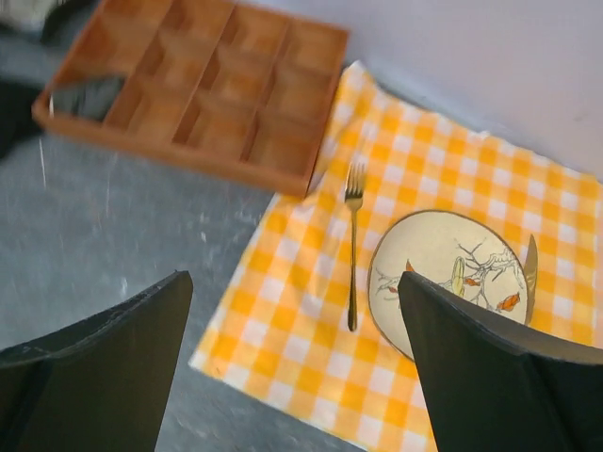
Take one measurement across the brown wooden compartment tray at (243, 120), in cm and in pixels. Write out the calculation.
Actual span: about 34.5 cm
Edges: (72, 47), (328, 114)
Span in the image = sqrt((328 - 72)^2 + (114 - 47)^2) = 265 px
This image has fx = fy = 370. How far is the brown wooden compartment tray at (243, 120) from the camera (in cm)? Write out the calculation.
Depth = focal length * actual span / span in the image = 370 * 34.5 / 265 = 48.2 cm
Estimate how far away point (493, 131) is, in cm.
55.3
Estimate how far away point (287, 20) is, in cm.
52.8
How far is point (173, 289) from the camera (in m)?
0.13
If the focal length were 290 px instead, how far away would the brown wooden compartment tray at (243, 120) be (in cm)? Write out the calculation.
Depth = focal length * actual span / span in the image = 290 * 34.5 / 265 = 37.8 cm
